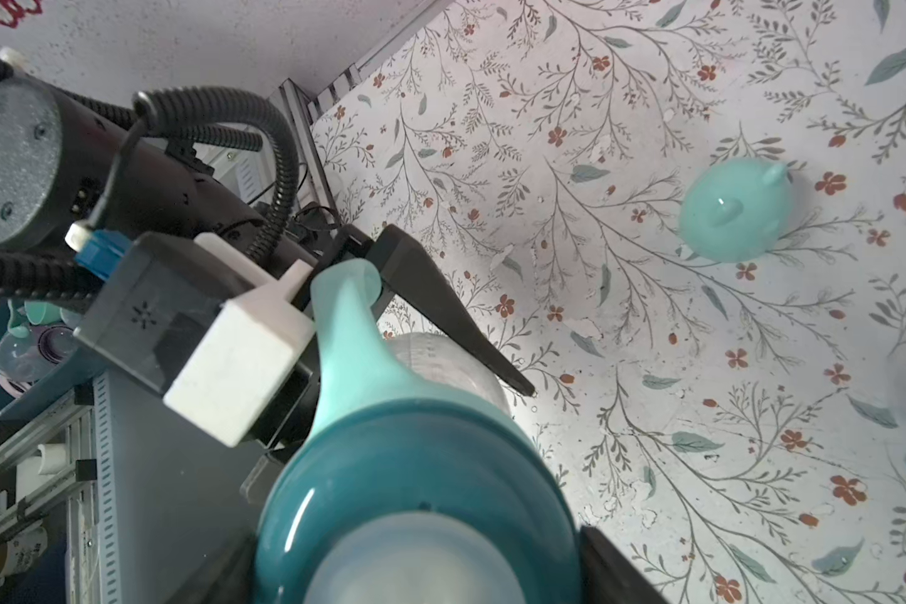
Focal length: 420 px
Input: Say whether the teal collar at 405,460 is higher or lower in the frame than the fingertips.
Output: higher
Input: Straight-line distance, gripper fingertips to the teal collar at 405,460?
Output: 33 mm
